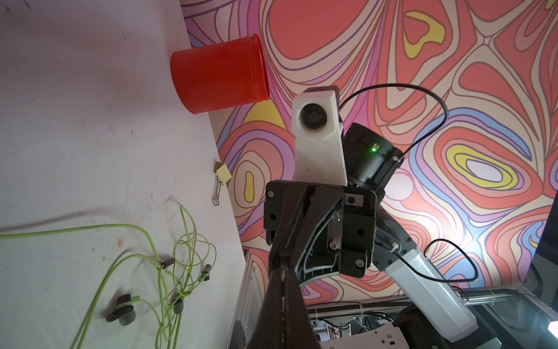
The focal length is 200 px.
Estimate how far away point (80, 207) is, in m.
0.165
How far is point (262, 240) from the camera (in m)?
0.642
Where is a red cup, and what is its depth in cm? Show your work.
Pixel: (219, 75)
Edge pixels: (174, 85), (265, 66)
Size in the image = √((265 − 174)² + (85 − 66)²) = 93 px
Actual size ≈ 15.7 cm
Distance = focal length × actual size / size in the image = 200 × 15.7 / 93 = 33.8 cm
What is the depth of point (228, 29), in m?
0.462
